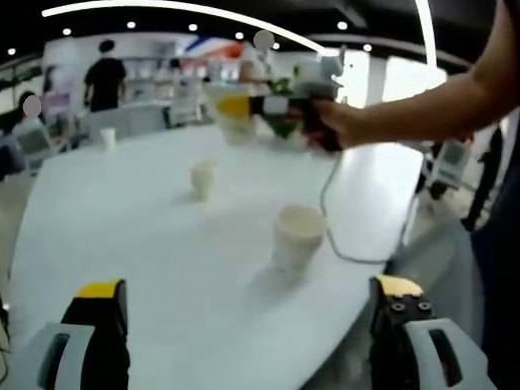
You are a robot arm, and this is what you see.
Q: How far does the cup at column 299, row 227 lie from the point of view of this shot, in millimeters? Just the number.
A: 282
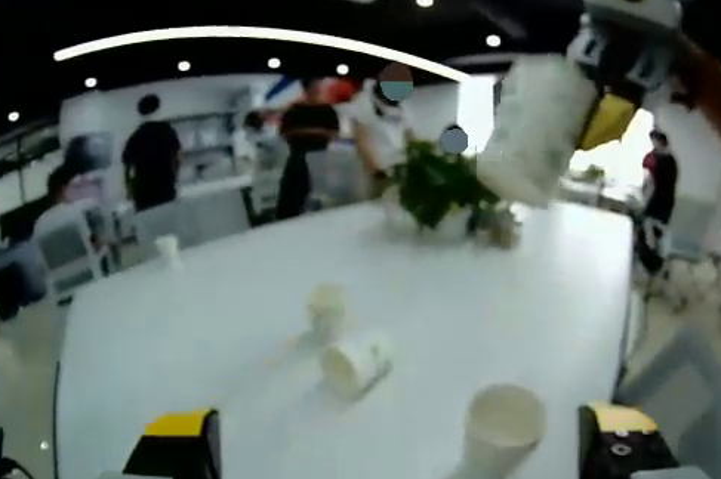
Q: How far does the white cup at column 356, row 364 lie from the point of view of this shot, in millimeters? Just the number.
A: 460
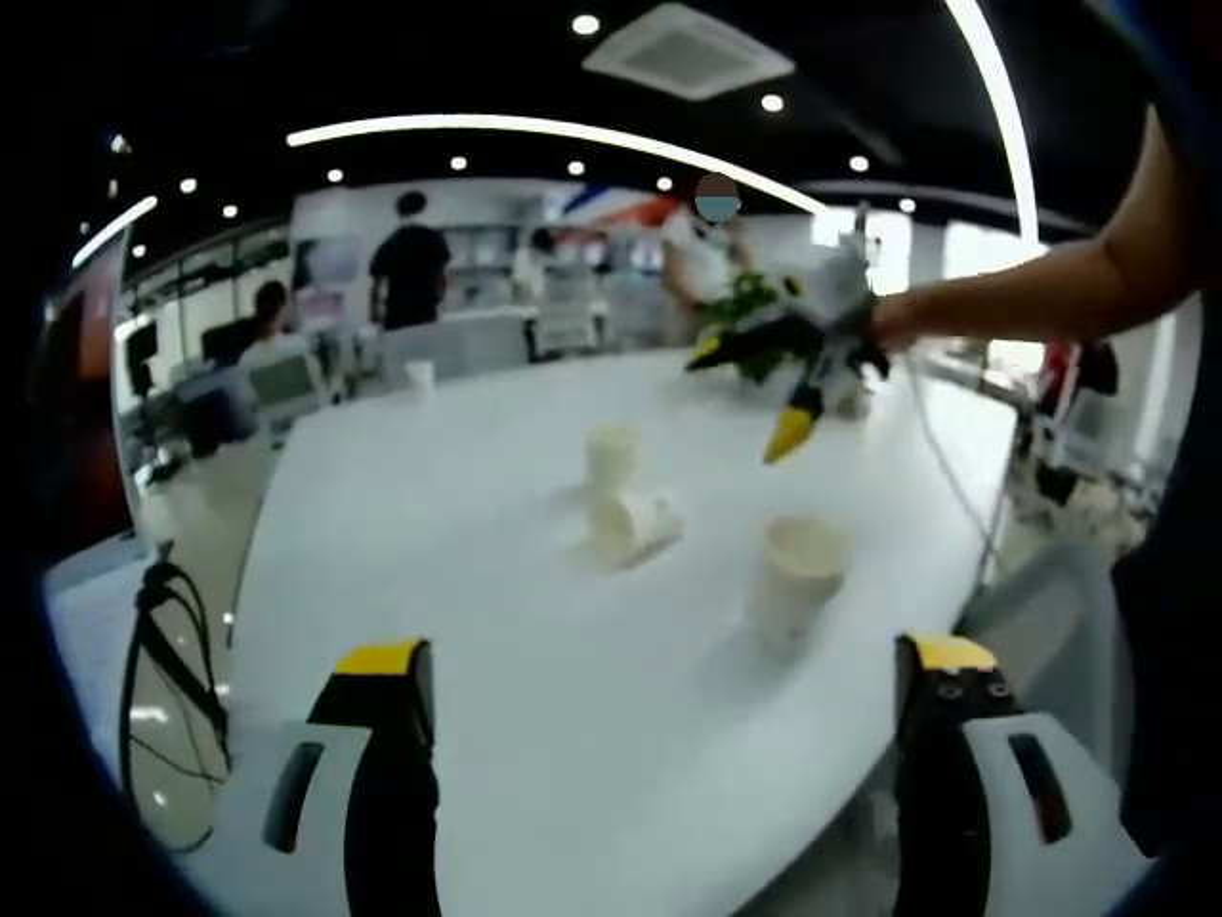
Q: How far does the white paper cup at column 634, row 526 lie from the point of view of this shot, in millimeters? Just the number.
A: 414
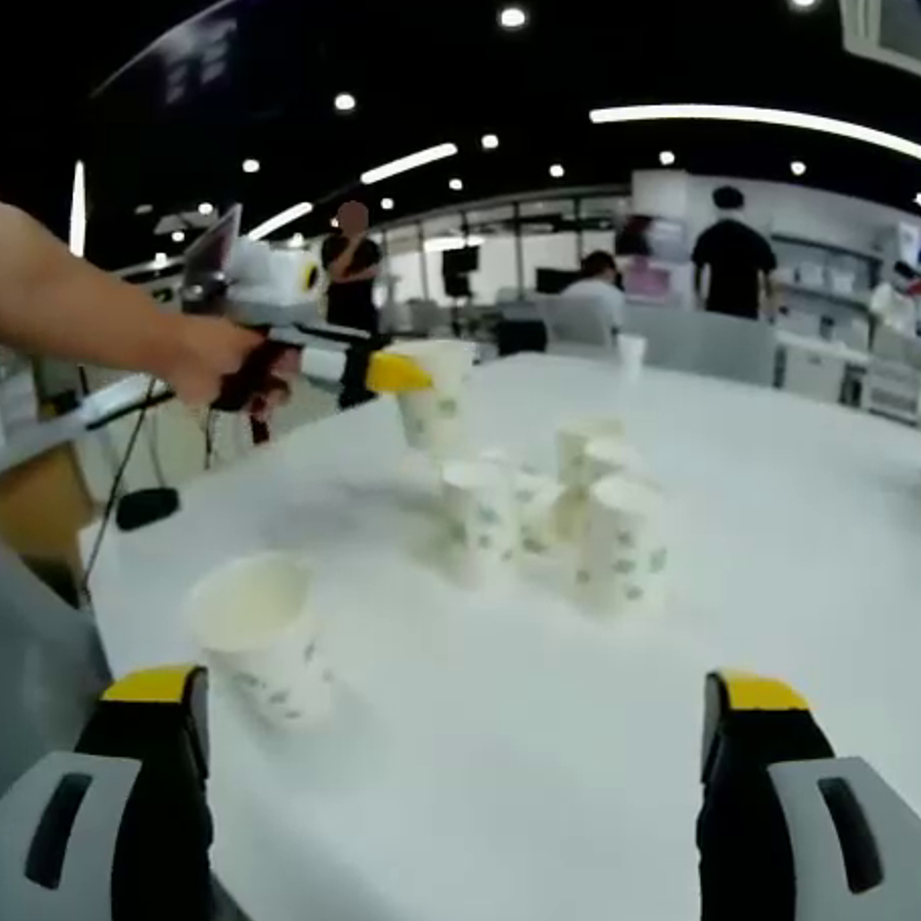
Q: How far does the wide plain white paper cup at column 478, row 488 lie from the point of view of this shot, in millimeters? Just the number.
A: 299
